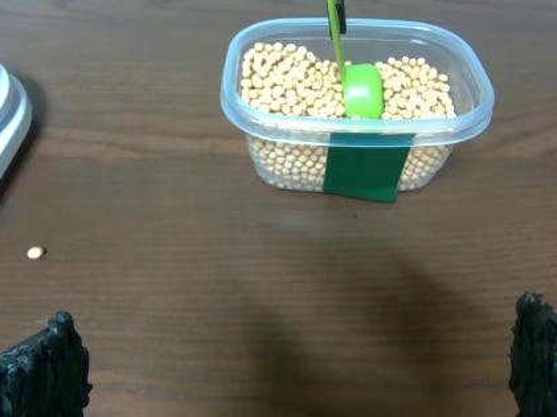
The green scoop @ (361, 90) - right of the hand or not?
yes
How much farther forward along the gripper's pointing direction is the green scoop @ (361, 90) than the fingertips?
8.3 in
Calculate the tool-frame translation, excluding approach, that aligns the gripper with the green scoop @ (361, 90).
right by 1.8 in, then up by 0.8 in
